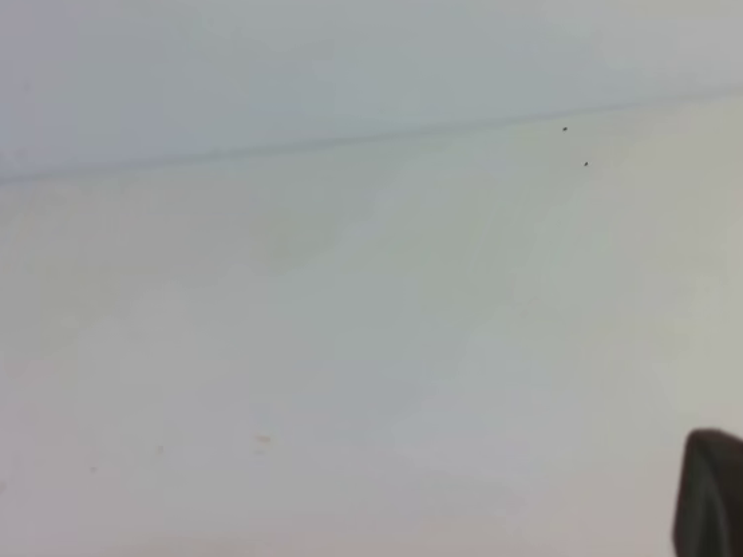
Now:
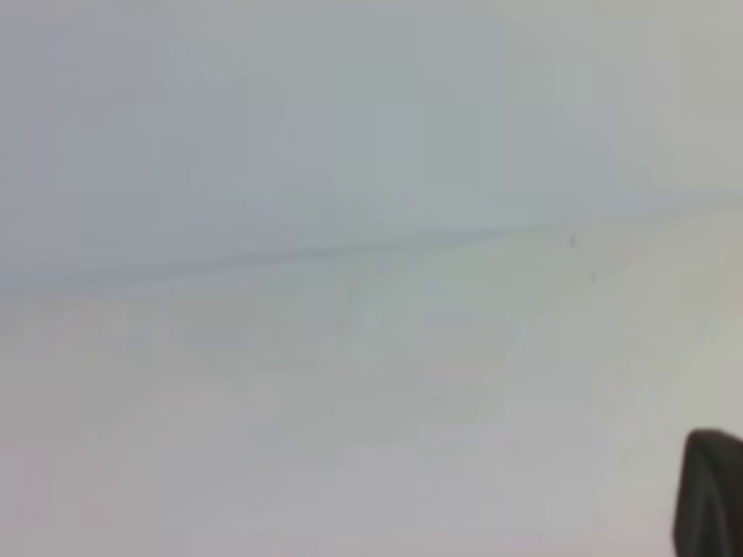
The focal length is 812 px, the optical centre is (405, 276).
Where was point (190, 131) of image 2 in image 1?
[167, 9]
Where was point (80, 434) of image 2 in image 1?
[63, 320]
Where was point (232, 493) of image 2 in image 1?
[219, 377]
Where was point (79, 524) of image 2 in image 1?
[64, 407]
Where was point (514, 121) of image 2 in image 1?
[510, 0]
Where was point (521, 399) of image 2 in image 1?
[512, 287]
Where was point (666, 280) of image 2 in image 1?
[662, 169]
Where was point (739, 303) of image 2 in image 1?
[736, 191]
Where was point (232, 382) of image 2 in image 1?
[217, 270]
